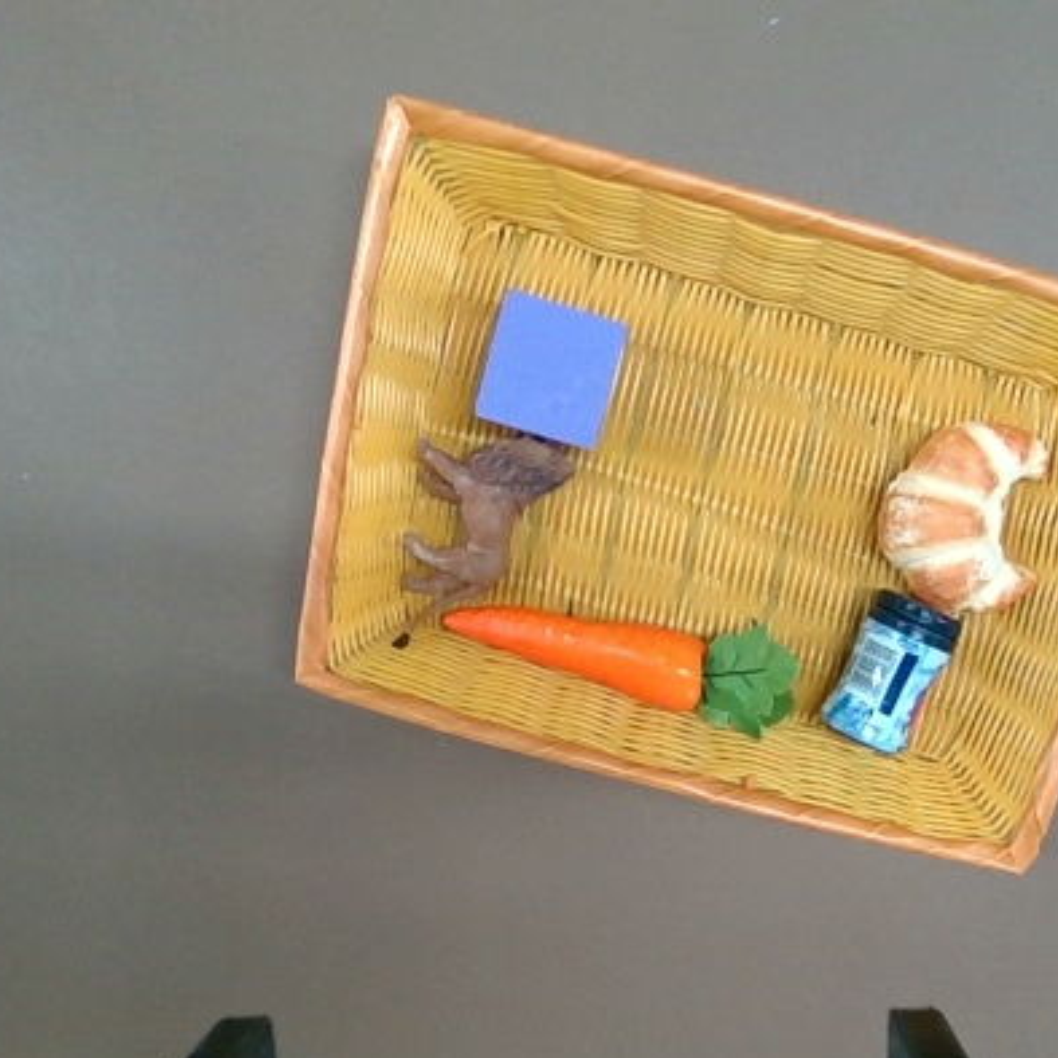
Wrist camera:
Question: Suppose the robot's fingers can barely span the blue can located at (903, 651). Would they span the yellow basket located at (806, 342)?
Answer: no

Question: At the same range, which of the blue can located at (903, 651) or the yellow basket located at (806, 342) would return more points to a depth camera?
Answer: the yellow basket

Question: Placing a thin print of this photo face down on a lightbox and looking down through the paper, which side would the blue can located at (903, 651) appear on: right or left?
Answer: left

